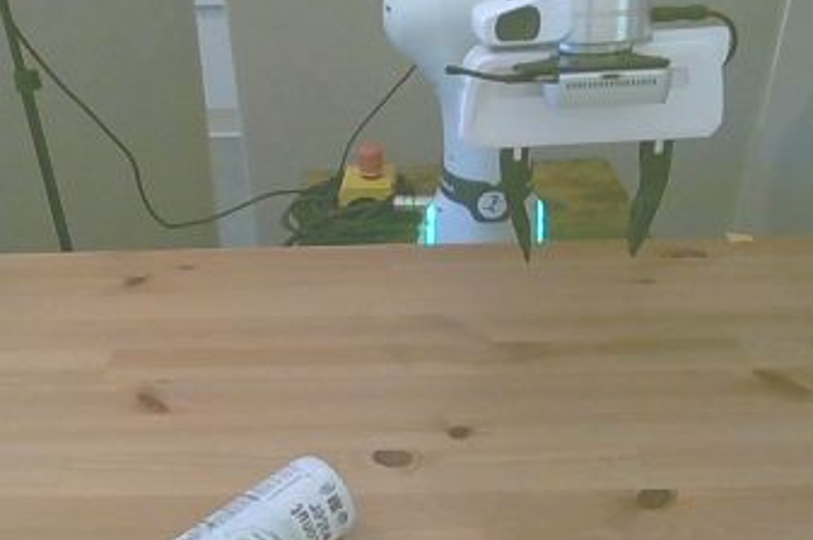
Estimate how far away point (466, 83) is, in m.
0.686
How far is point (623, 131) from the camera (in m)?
0.703
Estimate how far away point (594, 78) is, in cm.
68.9
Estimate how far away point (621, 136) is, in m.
0.705
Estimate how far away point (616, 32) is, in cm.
64.9
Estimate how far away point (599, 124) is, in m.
0.701
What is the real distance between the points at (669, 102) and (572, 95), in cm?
7.2
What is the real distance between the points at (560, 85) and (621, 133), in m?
0.060
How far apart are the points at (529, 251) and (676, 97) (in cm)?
15.9
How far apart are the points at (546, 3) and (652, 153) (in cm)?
14.9
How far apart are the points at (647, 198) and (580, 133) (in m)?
0.080
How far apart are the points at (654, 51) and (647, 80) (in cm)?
2.2
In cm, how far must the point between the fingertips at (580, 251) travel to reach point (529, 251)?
4.5
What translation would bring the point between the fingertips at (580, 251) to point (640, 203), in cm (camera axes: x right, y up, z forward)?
4.0, 3.6, -3.0
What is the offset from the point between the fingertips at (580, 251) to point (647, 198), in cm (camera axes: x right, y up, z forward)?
4.5, 3.9, -3.2
